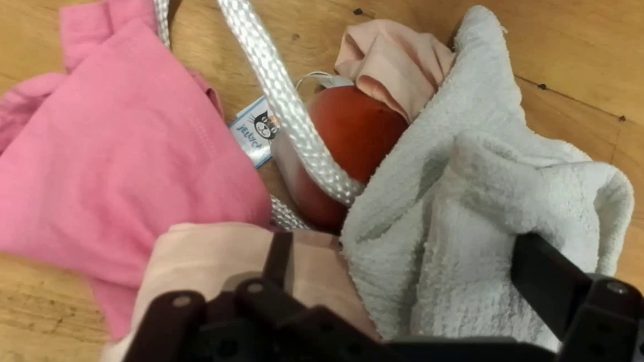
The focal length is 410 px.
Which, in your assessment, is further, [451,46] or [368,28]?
[451,46]

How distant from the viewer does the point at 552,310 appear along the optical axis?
0.13 meters

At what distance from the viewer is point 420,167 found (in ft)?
0.59

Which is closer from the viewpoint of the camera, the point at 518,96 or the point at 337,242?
the point at 337,242

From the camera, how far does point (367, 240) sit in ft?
0.55

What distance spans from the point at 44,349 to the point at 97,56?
0.552 feet

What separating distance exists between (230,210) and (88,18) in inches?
4.85

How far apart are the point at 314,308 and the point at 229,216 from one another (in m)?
0.12

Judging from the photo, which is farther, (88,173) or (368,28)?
(368,28)

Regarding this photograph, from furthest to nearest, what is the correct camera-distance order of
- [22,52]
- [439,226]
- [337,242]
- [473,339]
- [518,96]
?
1. [22,52]
2. [518,96]
3. [337,242]
4. [439,226]
5. [473,339]

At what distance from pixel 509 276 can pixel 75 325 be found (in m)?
0.24

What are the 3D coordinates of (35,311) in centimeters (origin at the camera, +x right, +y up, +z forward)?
(-16.5, -7.5, 23.8)

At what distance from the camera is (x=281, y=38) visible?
276 mm

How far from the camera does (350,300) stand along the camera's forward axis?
169 millimetres

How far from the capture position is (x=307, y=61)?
0.28 m

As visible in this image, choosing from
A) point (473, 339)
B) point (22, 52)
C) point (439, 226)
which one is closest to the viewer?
point (473, 339)

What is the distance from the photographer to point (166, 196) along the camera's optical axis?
207mm

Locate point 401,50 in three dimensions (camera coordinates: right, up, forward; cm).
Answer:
(4.4, 7.1, 22.6)

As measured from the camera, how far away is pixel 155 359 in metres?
0.09

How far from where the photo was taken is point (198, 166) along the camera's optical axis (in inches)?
8.36

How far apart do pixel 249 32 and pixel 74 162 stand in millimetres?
112

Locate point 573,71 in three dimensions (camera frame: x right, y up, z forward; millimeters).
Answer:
(187, 82, 306)

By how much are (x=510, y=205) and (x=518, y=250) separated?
0.068 feet
